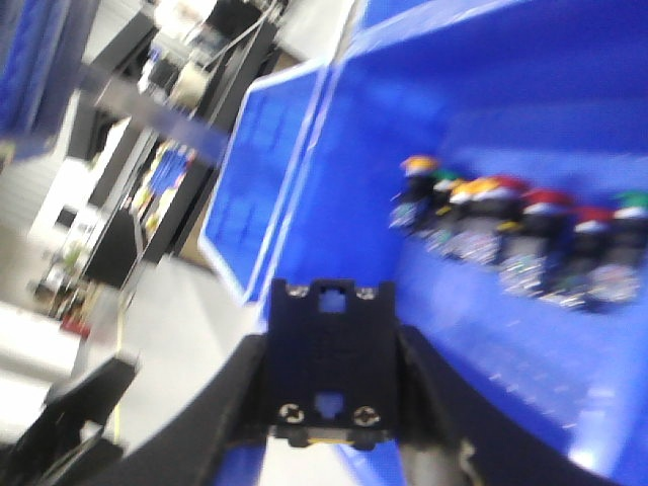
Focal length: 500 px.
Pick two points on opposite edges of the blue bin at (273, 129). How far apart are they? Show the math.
Actual span ≈ 33.5 cm
Edges: (224, 281), (291, 69)
Span in the image = sqrt((291 - 224)^2 + (281 - 69)^2) = 222 px
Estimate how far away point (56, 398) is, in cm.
37.2
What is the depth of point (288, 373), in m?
0.097
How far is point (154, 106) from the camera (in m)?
0.975
